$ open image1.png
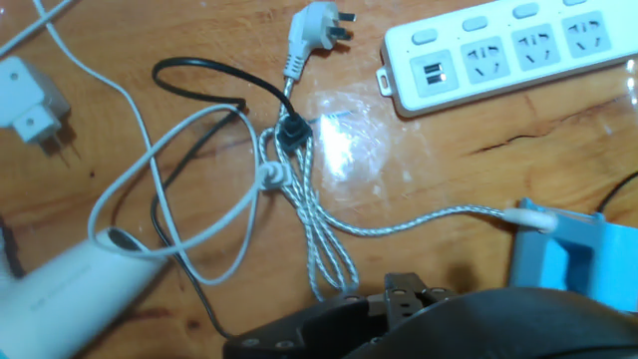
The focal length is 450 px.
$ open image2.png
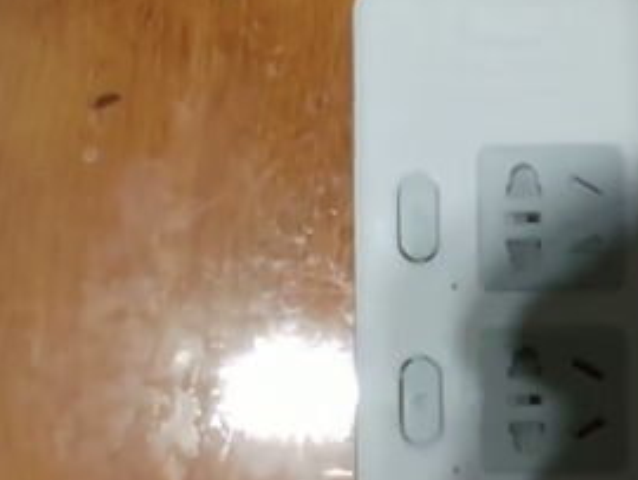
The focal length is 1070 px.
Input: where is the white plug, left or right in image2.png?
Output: Right
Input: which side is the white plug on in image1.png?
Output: Left
